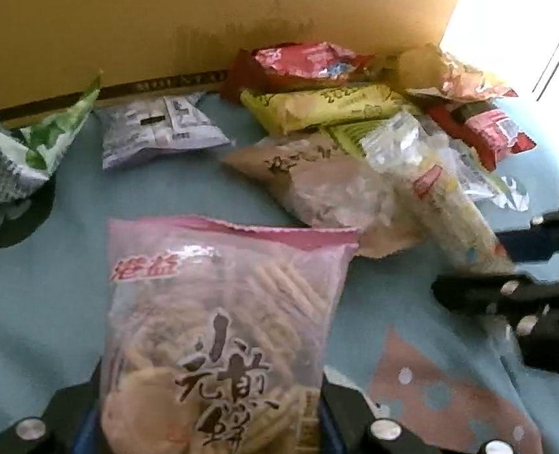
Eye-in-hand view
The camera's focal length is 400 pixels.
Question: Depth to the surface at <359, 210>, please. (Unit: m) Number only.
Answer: 0.184

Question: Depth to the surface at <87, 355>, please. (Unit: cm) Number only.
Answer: 14.3

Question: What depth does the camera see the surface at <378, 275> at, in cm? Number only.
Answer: 19.3

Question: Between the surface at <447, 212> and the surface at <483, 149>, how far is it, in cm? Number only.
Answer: 10.0

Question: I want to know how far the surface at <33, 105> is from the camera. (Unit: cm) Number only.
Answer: 20.0

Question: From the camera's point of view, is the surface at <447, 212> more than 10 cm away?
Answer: yes

